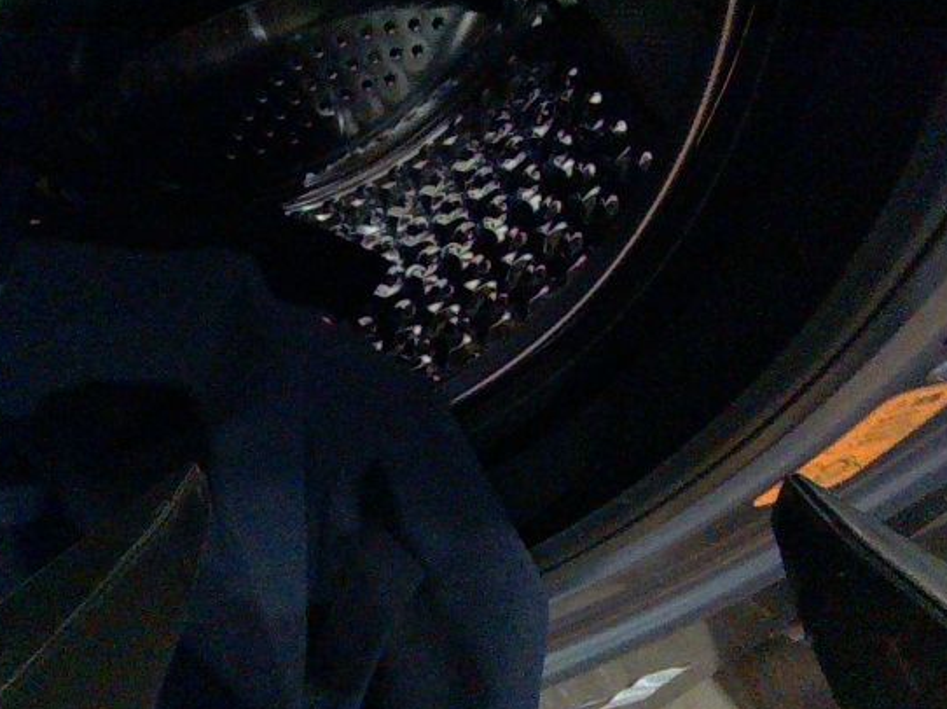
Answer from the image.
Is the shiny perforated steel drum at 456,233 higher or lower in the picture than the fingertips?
Higher

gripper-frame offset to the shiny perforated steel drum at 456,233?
0.018 m right; 0.108 m down; 0.419 m forward

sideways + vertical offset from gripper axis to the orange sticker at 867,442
0.134 m right; 0.066 m down

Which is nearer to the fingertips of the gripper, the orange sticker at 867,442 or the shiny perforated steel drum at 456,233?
The orange sticker

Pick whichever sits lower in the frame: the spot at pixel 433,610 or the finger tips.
The spot at pixel 433,610

